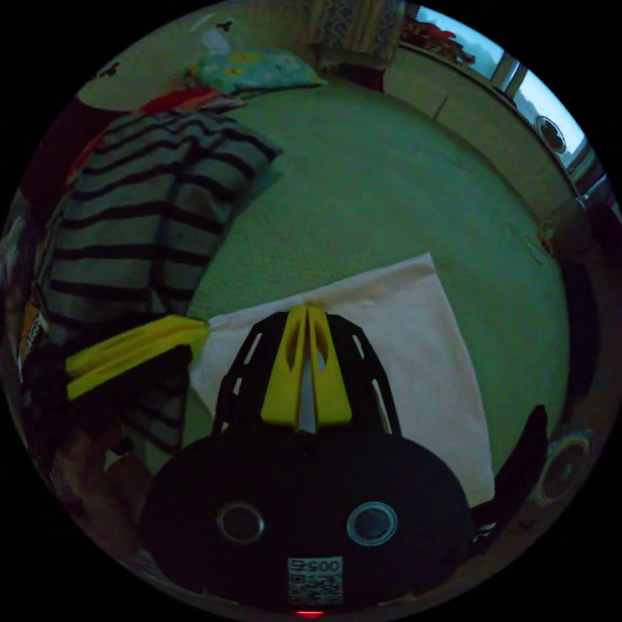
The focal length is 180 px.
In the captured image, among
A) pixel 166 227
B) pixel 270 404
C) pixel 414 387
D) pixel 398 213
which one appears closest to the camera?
pixel 270 404

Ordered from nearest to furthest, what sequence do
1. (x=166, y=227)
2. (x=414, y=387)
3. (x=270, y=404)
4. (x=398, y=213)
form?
(x=270, y=404)
(x=166, y=227)
(x=414, y=387)
(x=398, y=213)

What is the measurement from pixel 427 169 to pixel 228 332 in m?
0.454

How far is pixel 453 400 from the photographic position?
15.2cm

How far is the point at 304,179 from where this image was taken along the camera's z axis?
0.663 ft

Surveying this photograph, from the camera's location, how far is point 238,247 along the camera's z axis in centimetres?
16.9

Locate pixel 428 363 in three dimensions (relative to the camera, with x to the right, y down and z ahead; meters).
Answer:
(0.118, 0.049, 0.160)

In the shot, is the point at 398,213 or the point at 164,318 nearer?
the point at 164,318

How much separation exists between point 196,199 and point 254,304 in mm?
111

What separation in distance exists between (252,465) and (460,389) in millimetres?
220

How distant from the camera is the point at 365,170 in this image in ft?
0.727

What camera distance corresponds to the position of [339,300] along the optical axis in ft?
0.537

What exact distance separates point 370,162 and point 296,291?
0.874 feet

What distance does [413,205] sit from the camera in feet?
0.696

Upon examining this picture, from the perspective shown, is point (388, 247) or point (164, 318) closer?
point (164, 318)

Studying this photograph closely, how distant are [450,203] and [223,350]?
0.409m

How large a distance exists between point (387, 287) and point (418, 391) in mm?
108

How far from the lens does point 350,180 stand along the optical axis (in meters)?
0.210

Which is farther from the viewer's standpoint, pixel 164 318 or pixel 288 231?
pixel 288 231

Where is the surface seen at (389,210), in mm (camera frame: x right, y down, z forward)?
(100, -137, 202)

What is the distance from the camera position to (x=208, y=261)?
161 millimetres

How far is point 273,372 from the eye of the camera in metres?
0.076

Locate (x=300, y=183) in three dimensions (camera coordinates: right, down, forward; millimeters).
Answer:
(-15, -170, 199)
